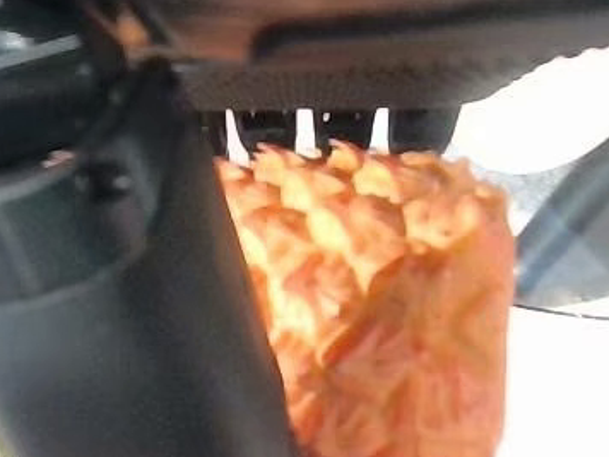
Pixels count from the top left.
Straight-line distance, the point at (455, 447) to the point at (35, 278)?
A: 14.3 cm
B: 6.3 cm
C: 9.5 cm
C
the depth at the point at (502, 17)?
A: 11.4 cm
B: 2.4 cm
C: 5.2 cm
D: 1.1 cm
C
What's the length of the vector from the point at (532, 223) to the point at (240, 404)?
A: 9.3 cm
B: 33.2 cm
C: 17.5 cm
B
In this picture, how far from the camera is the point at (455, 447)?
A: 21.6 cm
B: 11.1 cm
B
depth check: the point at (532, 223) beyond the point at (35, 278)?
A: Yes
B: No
A
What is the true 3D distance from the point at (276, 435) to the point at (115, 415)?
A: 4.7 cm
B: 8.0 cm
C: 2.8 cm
C
